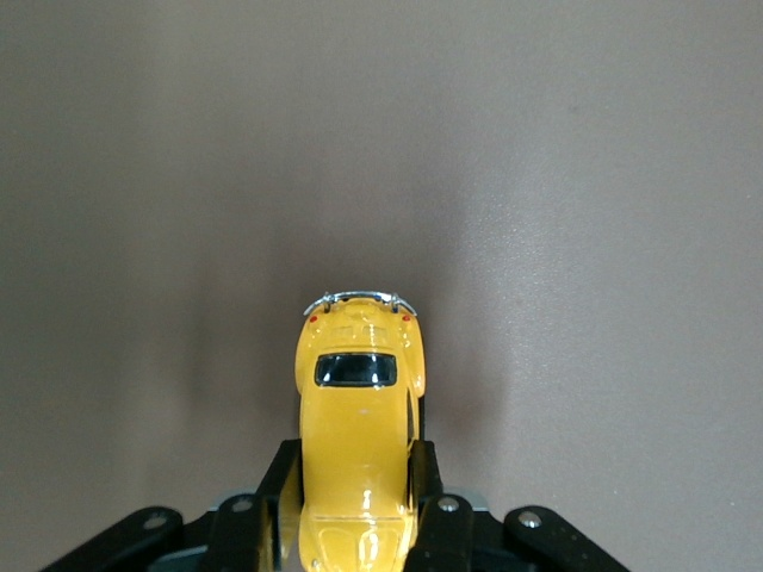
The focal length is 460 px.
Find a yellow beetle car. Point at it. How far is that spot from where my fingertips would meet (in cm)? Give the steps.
Where the fingertips would meet: at (356, 465), depth ≈ 16.4 cm
Yellow beetle car: at (359, 368), depth ≈ 14.7 cm
Forward = object depth − fingertip depth = 14.7 − 16.4 = -1.7 cm
Right of the fingertips ≈ 0.2 cm
Down from the fingertips ≈ -3.8 cm
Distance = √(forward² + right² + down²) = √((-1.7)² + 0.2² + (-3.8)²) = 4.2 cm
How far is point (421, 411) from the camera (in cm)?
17.1
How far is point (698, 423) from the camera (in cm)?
16.8
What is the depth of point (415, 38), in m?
0.167
